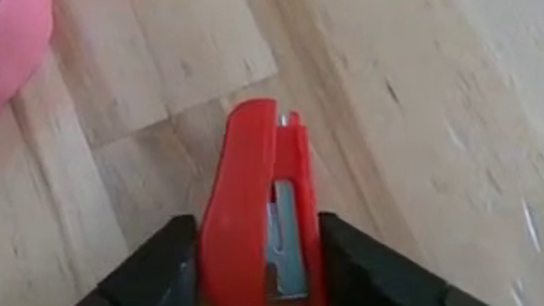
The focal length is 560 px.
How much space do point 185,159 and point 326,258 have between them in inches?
1.31

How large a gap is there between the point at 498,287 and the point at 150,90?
77 millimetres

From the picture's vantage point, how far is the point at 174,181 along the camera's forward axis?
10.6 cm

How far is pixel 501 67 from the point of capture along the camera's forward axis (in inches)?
4.74

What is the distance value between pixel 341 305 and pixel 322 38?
5.5cm

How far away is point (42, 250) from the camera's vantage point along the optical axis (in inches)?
3.95

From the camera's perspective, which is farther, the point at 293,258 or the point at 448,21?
the point at 448,21

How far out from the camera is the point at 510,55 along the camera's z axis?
0.398 feet

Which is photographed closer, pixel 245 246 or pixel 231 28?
pixel 245 246

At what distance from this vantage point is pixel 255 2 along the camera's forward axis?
0.116 metres

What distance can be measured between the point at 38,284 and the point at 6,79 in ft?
0.128

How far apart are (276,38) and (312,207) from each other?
38 mm

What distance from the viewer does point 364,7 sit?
0.119m

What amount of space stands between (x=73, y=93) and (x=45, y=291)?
3.8 centimetres

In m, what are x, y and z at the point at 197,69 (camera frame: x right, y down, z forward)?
(-0.015, -0.017, 0.111)

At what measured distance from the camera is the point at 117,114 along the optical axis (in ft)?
0.353

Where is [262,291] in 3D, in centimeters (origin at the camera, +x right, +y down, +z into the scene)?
(-0.2, 2.2, 8.9)

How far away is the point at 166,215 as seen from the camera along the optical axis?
0.105 m

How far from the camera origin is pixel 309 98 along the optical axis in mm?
113

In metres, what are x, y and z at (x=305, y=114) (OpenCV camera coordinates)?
(0.006, -0.008, 0.113)

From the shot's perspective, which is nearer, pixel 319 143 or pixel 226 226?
pixel 226 226
